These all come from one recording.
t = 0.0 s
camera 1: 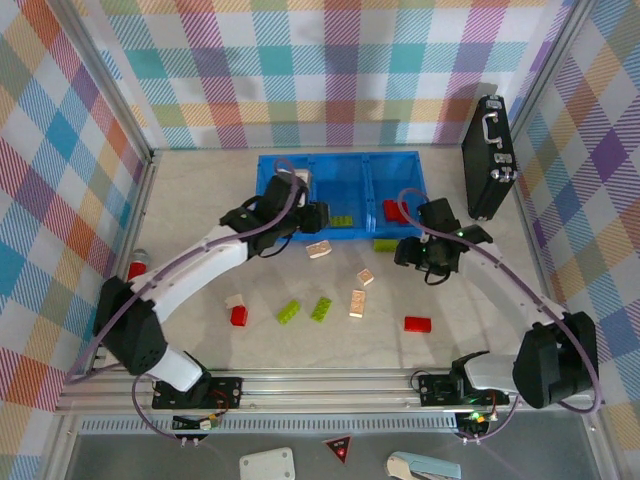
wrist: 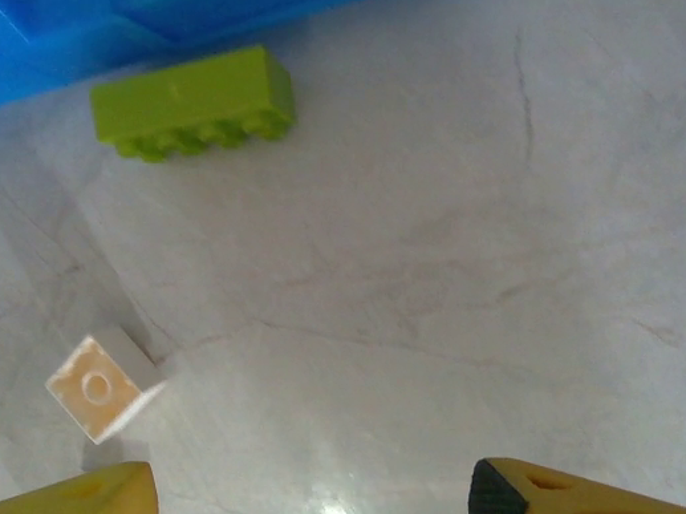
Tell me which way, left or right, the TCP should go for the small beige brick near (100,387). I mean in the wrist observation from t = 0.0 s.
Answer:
left
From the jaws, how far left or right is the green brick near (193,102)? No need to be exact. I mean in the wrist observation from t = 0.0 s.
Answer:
left by 4 cm
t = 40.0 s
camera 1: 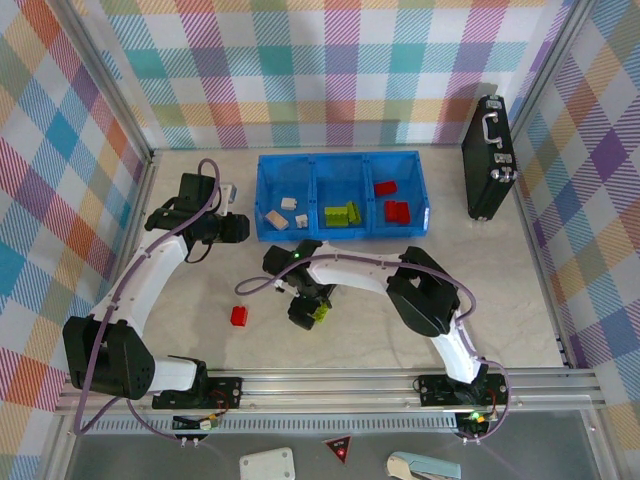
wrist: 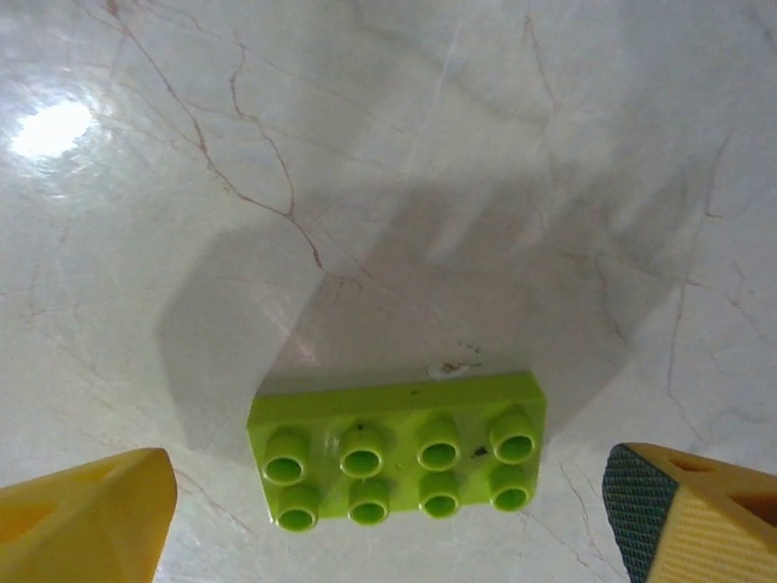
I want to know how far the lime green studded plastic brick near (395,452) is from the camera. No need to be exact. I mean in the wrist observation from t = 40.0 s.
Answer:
approx. 10 cm
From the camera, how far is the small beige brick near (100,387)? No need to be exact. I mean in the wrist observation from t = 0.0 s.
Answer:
approx. 20 cm
